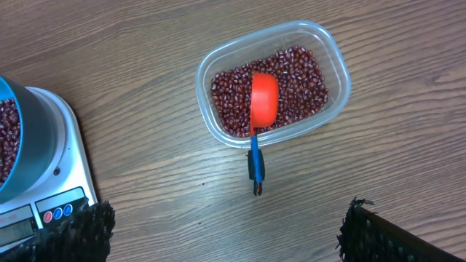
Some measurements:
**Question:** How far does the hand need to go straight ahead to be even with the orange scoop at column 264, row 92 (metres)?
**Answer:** The axial distance from the jaws to the orange scoop at column 264, row 92 is 0.173 metres.

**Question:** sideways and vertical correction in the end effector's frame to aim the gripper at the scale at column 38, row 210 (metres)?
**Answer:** The in-plane displacement from the gripper axis to the scale at column 38, row 210 amounts to 0.253 metres to the left and 0.152 metres down.

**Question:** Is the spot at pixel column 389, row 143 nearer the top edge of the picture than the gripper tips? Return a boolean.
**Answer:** True.

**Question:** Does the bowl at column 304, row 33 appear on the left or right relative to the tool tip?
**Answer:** For alignment with the bowl at column 304, row 33, the direction of travel is right.

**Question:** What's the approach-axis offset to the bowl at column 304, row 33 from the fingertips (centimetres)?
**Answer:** The along-axis distance from the fingertips to the bowl at column 304, row 33 works out to 21.6 centimetres.

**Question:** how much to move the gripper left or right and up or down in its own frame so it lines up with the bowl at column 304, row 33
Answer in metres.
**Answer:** To center the bowl at column 304, row 33 on the tool axis, the gripper moves 0.082 metres to the right and 0.059 metres up.

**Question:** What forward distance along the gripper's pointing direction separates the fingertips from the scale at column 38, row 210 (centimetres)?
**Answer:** For the fingertips to be even with the scale at column 38, row 210, the arm must advance 16.1 centimetres.

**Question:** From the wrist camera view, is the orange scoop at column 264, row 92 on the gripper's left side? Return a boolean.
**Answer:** false

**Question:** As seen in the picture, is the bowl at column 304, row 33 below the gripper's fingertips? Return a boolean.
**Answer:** False.

